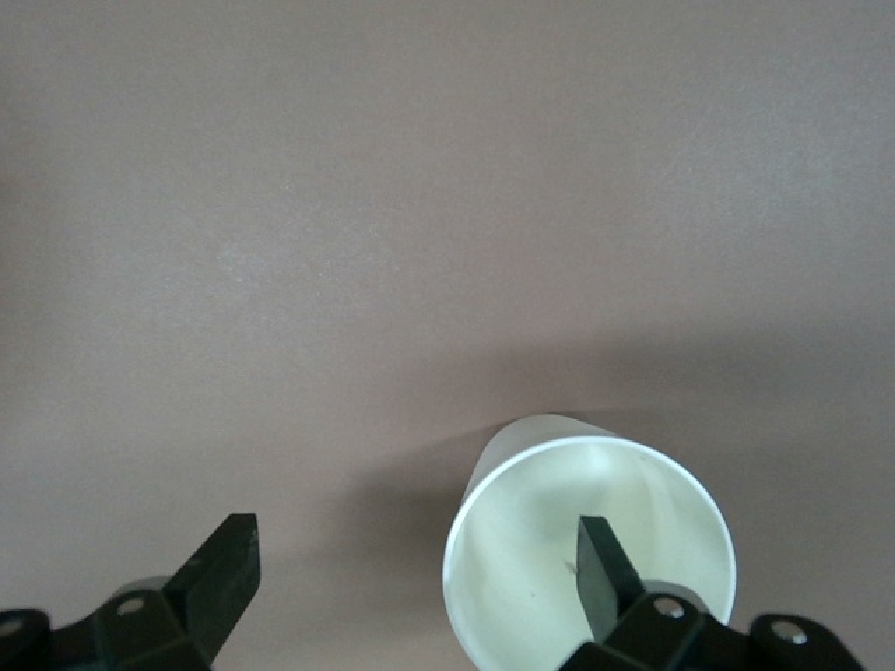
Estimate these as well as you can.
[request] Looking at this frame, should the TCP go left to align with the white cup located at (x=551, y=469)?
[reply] no
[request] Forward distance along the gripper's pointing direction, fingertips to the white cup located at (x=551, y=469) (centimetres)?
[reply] 5.7 cm from the fingertips.
